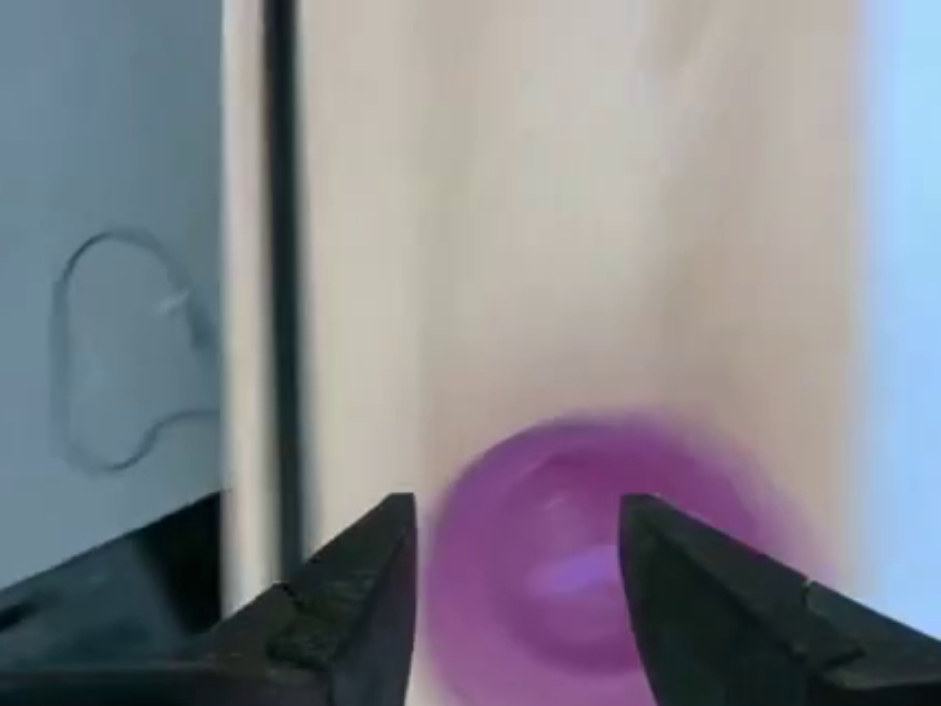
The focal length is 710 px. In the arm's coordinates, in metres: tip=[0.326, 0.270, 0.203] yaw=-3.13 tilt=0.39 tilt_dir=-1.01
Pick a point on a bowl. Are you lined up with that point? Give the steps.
Bowl: at (592, 559)
Spot straight below the gripper: (573, 450)
Gap right in the picture ~ 0.007 m
Gap up in the picture ~ -0.039 m
Picture right, in the arm's axes = (cos(yaw), sin(yaw)) = (cos(-3.13), sin(-3.13)) = (-1.000, -0.012)
Picture up, in the arm's axes = (-sin(yaw), cos(yaw)) = (0.012, -1.000)
Move = gap right * picture right + gap up * picture up = 0.007 * (-1.000, -0.012) + (-0.039) * (0.012, -1.000) = (-0.007, 0.039) m
Goal = tip + move = (0.326, 0.270) + (-0.007, 0.039) = (0.319, 0.309) m
Length of the move = sqrt((-0.007)**2 + 0.039**2) = 0.040 m
Lined up (within 0.02 m)? 0.040 >= 0.02, so no
